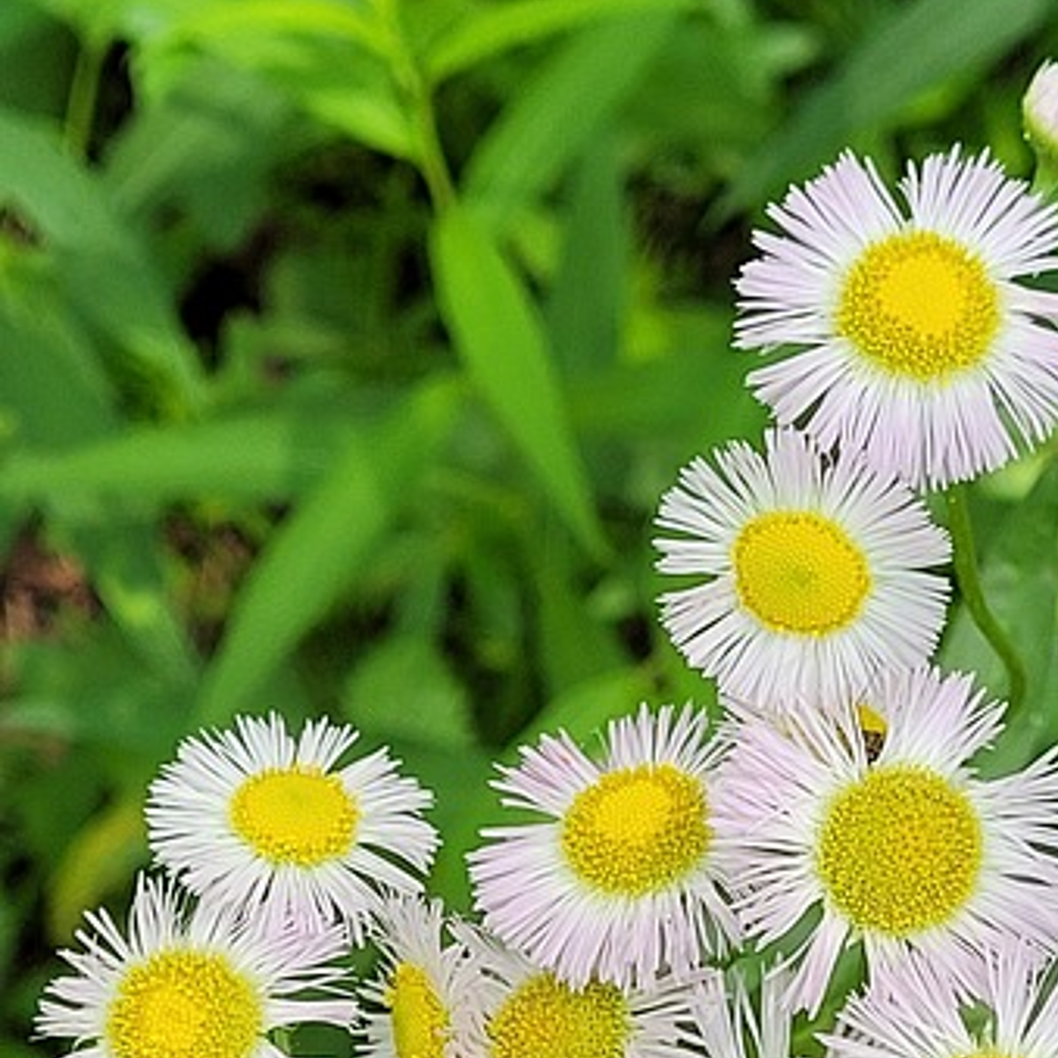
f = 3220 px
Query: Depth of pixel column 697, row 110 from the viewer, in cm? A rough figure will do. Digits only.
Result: 30
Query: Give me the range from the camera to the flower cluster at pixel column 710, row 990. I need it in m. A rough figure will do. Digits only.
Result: 0.17
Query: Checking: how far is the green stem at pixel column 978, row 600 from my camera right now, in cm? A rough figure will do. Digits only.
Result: 17
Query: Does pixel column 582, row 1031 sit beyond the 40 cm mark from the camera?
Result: no
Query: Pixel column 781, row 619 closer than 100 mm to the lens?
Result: no
